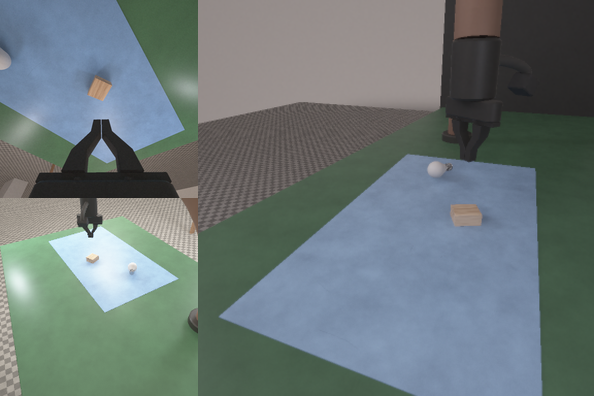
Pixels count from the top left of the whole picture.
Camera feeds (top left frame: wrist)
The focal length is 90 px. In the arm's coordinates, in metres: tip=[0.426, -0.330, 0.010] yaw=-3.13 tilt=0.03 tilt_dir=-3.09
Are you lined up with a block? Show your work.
Block: at (99, 88)
Going straight down, the gripper lands at: (99, 93)
Offset right in the picture ≈ 0.000 m
Offset up in the picture ≈ 0.011 m
Picture right, in the arm's axes = (cos(yaw), sin(yaw)) = (cos(-3.13), sin(-3.13)) = (-1.000, -0.012)
Picture up, in the arm's axes = (-sin(yaw), cos(yaw)) = (0.012, -1.000)
Move = offset right × picture right + offset up × picture up = 0.000 × (-1.000, -0.012) + 0.011 × (0.012, -1.000) = (0.000, -0.011) m
Target = tip + move = (0.426, -0.330) + (0.000, -0.011) = (0.426, -0.341) m
Length of the move = √(0.000² + (-0.011)²) = 0.011 m
Lined up (within 0.02 m)? 0.011 < 0.02, so yes
